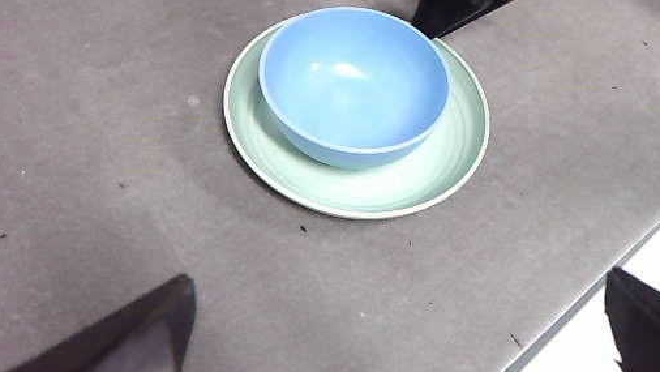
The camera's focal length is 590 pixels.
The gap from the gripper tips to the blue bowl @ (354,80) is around 14 inches.
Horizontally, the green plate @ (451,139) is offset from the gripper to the right.
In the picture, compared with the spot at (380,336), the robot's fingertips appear higher.
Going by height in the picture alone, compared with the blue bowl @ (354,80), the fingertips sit lower.
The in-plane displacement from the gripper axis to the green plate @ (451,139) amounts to 1 inch right and 3 inches down.
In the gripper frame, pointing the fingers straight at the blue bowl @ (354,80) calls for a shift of 2 inches left and 2 inches down.
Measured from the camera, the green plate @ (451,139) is 18 inches away.
